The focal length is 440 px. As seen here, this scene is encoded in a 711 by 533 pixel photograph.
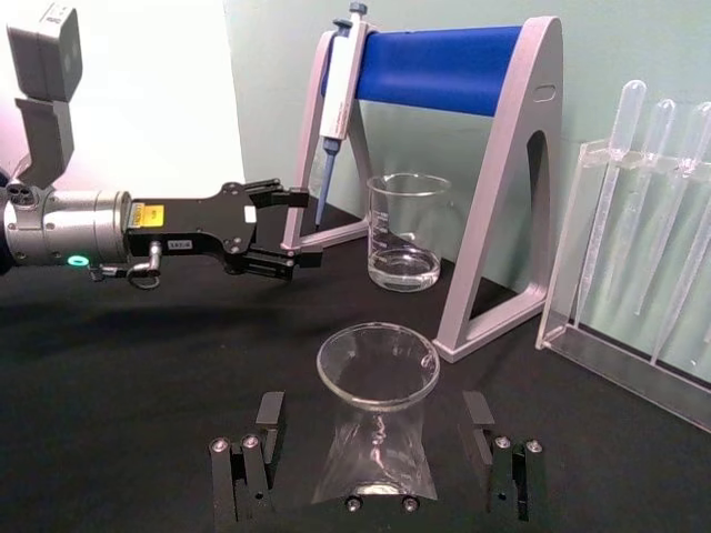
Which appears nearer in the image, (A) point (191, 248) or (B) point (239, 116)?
(A) point (191, 248)

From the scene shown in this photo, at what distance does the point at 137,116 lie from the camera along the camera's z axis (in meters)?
0.94

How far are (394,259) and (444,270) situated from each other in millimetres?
97

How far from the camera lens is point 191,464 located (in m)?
0.29

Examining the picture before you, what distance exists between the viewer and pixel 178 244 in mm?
340

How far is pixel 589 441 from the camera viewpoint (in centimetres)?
31.1

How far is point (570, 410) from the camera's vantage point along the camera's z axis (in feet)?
1.11

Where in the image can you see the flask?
(377, 439)

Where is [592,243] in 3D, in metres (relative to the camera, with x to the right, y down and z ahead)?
(0.203, -0.020, 0.368)

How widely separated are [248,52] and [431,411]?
844 millimetres

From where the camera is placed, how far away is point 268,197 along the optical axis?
392mm

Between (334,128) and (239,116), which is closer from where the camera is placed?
(334,128)

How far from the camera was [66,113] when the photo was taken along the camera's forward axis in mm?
271

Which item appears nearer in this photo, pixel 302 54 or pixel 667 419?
pixel 667 419

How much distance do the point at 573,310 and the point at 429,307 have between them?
146 millimetres

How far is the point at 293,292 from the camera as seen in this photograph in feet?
1.65

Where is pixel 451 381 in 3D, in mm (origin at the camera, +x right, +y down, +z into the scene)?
(83, 97, 368)

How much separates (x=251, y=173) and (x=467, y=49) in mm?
784
